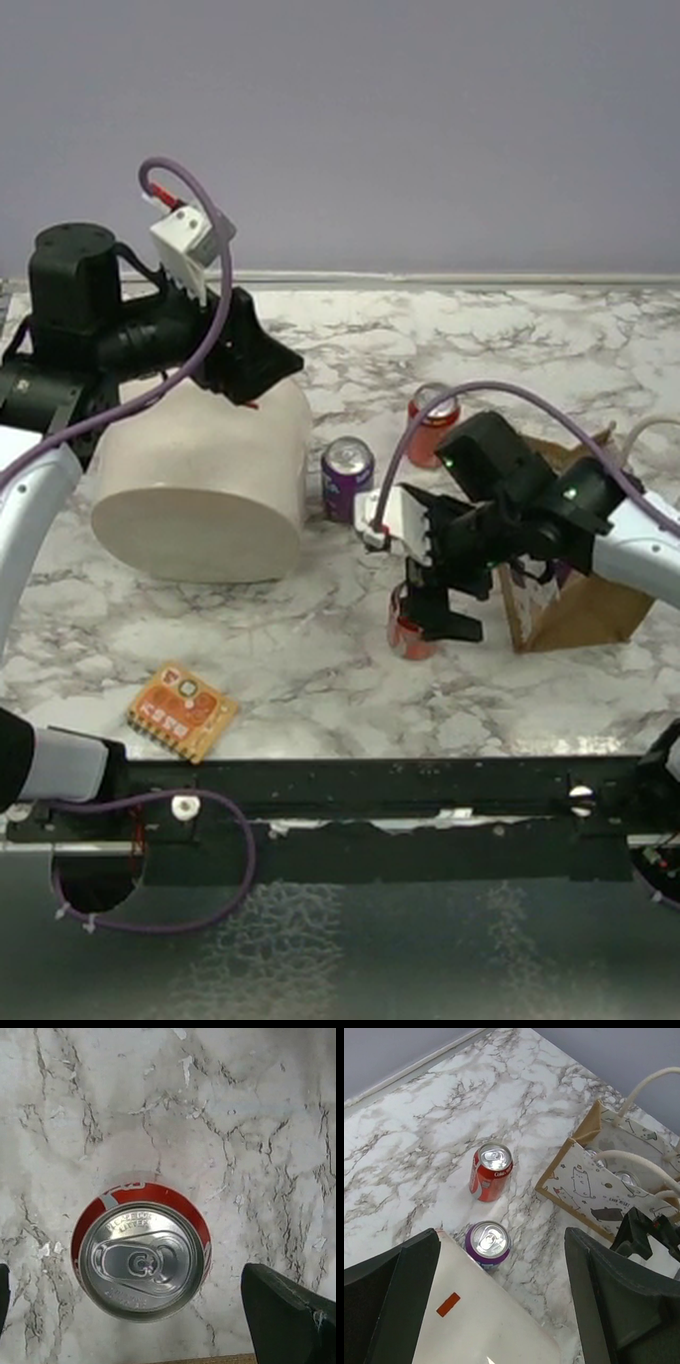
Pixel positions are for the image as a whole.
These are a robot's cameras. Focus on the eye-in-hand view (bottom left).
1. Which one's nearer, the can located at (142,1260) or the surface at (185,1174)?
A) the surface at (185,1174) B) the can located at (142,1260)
B
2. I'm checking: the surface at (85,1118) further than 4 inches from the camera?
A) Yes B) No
A
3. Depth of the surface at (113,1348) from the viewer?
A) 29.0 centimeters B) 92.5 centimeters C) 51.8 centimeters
A
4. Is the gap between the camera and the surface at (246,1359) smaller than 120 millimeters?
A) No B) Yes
A
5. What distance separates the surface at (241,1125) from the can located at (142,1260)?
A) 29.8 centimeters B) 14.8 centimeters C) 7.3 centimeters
B
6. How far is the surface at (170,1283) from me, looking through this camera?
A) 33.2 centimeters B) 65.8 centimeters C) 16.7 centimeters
C
